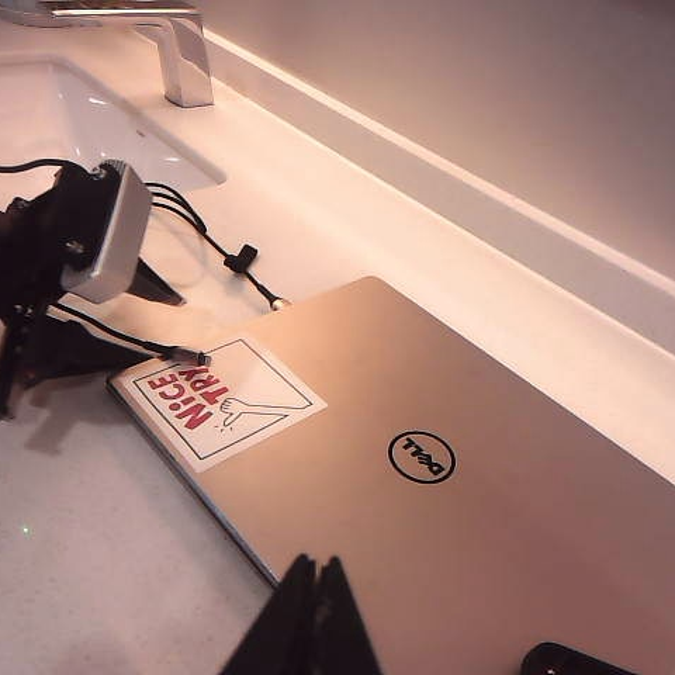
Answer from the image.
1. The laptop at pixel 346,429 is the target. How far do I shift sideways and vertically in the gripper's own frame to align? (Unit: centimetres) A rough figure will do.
2 centimetres left, 17 centimetres down
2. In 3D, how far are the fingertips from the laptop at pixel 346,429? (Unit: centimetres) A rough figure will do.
29 centimetres
